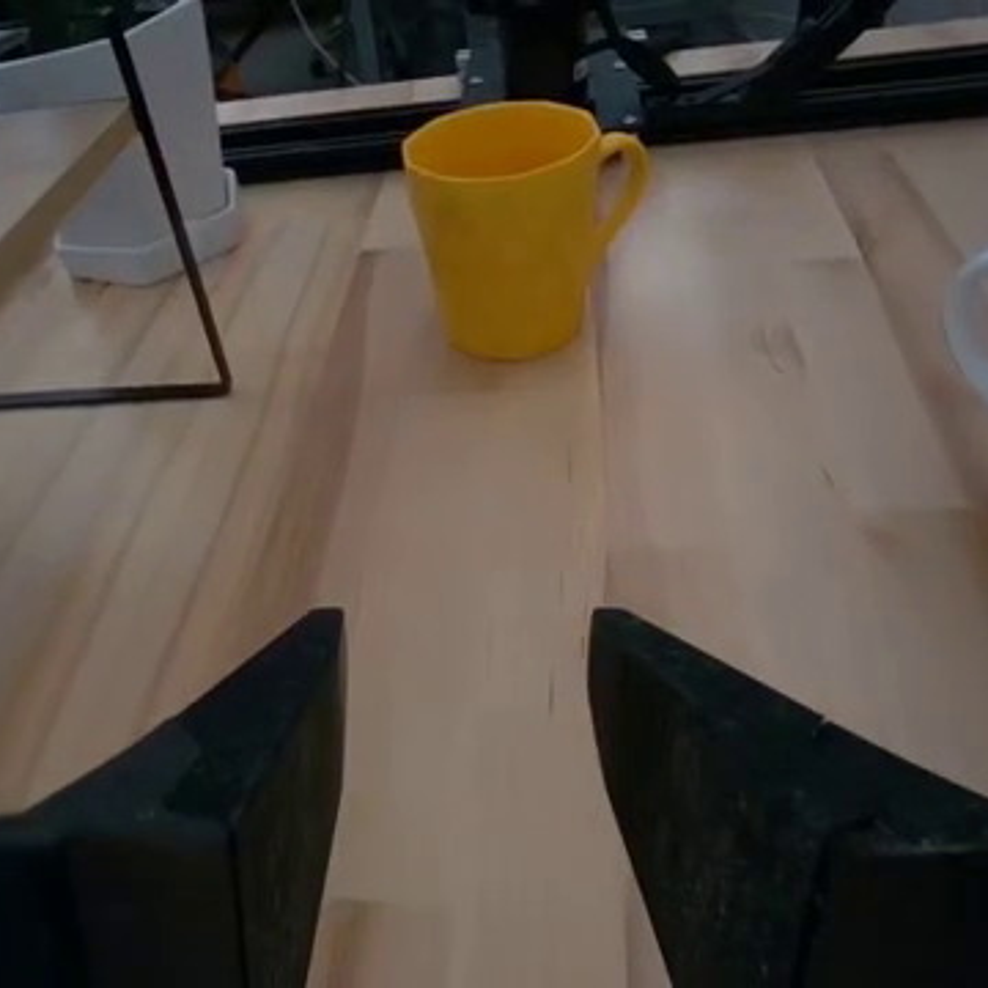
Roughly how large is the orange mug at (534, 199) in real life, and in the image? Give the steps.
Physical size ≈ 11.7 cm
Edges: (512, 103), (568, 343)
Size in the image = √((568 − 512)² + (343 − 103)²) = 246 px
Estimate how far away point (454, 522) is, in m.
0.363
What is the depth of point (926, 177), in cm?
51.4
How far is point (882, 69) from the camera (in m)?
0.585
